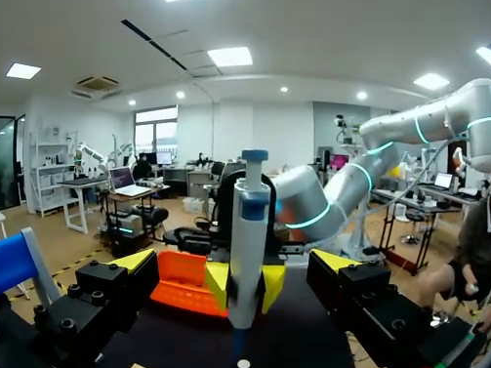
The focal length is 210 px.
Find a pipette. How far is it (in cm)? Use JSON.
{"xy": [247, 235], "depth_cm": 13.3}
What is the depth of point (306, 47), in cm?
233.6
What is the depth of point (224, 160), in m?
5.320
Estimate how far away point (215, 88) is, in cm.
416.0
